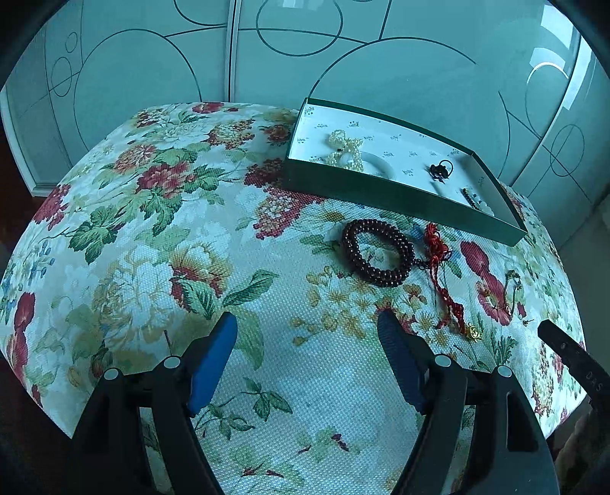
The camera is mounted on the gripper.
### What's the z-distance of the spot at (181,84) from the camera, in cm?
Roughly 34.2 cm

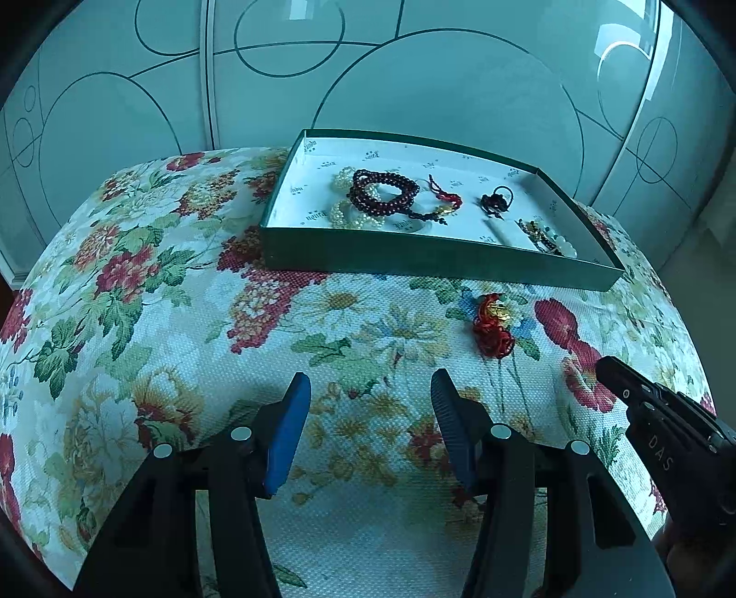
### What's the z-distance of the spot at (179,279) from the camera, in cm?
Roughly 16.5 cm

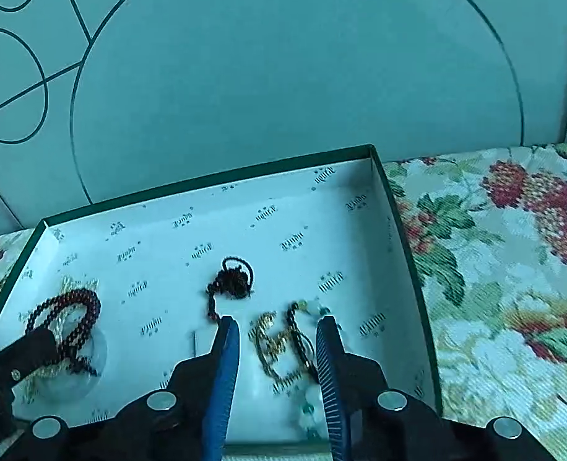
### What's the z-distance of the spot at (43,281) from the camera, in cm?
Roughly 32.0 cm

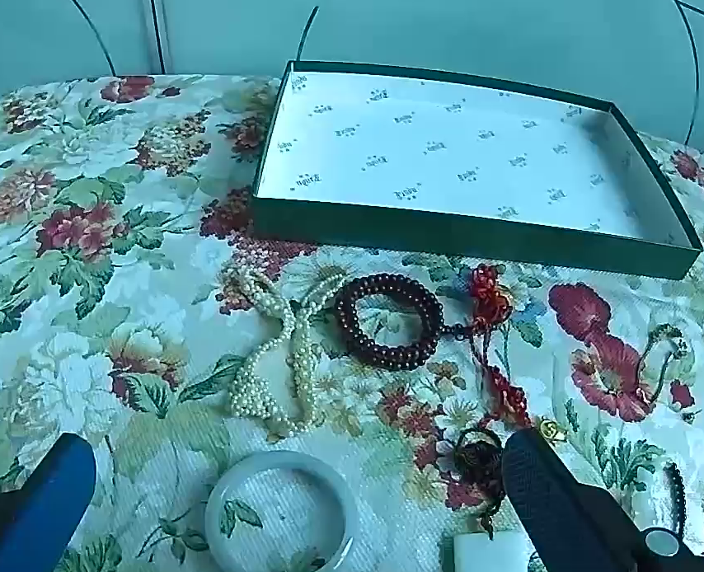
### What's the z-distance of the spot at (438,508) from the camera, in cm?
Roughly 22.3 cm

